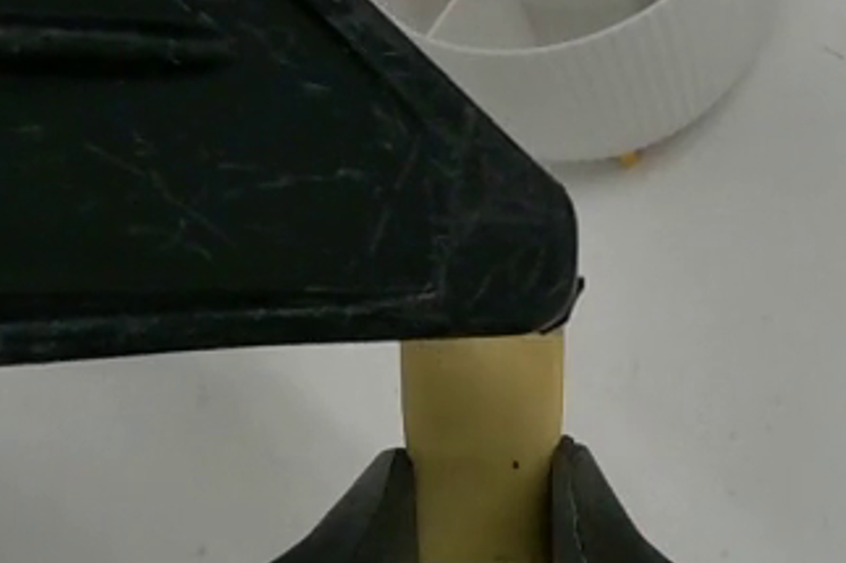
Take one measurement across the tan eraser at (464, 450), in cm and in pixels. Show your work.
True size ≈ 1.9 cm
Opposite edges: (409, 450), (553, 450)
Size in pixels = 553 − 409 = 144 px
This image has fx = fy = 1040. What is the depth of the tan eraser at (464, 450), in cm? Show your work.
Depth = focal length × true size ÷ size in pixels = 1040 × 1.9 ÷ 144 = 13.7 cm
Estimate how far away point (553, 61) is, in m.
0.331
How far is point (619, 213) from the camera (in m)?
0.404
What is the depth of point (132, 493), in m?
0.420
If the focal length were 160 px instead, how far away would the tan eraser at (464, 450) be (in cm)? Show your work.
Depth = focal length × true size ÷ size in pixels = 160 × 1.9 ÷ 144 = 2.1 cm
